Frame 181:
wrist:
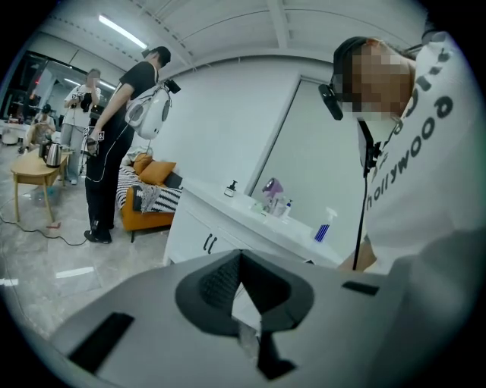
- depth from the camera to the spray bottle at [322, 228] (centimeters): 66.0
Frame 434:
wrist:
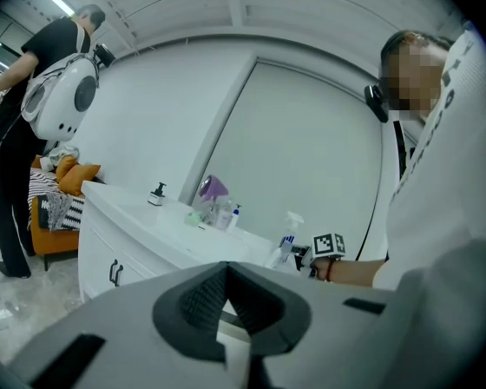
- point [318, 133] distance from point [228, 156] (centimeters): 81.5
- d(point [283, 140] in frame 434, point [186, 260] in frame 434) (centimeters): 107.8
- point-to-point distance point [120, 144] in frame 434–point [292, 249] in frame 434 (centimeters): 159.4
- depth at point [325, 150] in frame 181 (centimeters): 98.6
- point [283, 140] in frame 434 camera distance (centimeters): 103.1
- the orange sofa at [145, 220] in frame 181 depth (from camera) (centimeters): 84.3
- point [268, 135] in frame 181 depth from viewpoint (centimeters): 101.8
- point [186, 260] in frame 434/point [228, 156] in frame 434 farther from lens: point [228, 156] in frame 434
